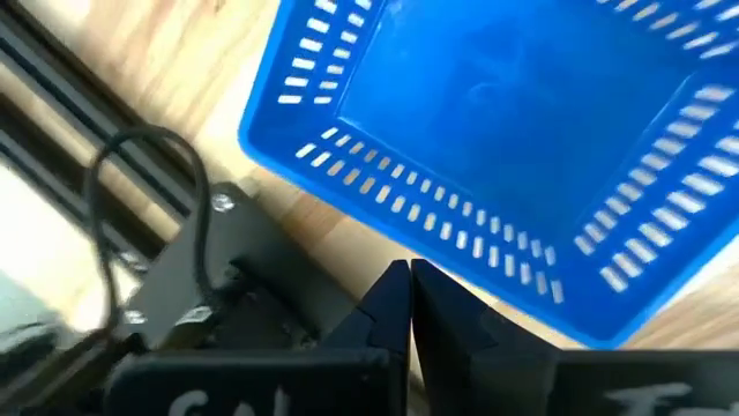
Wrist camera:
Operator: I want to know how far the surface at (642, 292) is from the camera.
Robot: approximately 12.9 cm
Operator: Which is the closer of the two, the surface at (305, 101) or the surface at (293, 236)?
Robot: the surface at (305, 101)
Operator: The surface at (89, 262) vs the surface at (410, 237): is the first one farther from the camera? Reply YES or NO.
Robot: YES
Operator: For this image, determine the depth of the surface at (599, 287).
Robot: approximately 14.4 cm
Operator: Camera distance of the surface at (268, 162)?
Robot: approximately 13.2 cm
